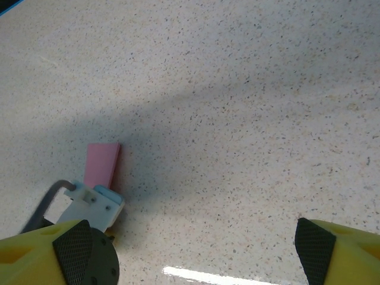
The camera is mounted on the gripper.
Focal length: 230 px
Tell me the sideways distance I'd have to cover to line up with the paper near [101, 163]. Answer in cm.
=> 14.9 cm left
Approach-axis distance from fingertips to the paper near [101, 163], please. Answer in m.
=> 0.260 m
